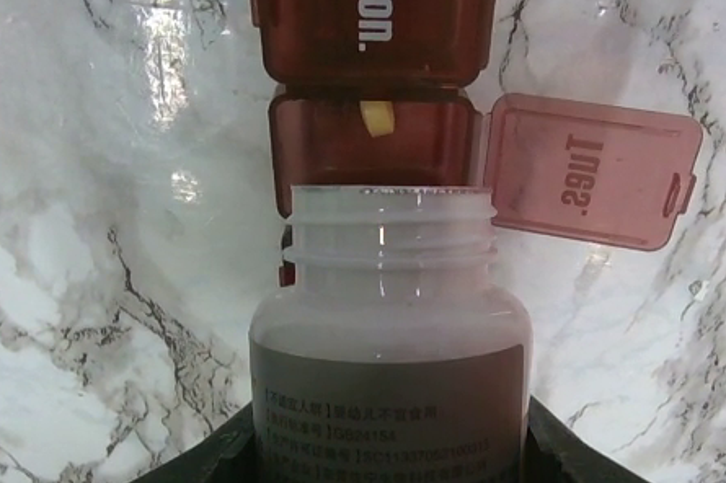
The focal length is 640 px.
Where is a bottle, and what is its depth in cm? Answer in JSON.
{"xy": [392, 358], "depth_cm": 9.5}
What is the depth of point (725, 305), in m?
0.18
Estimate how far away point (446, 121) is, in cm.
12.0
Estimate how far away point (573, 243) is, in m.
0.17
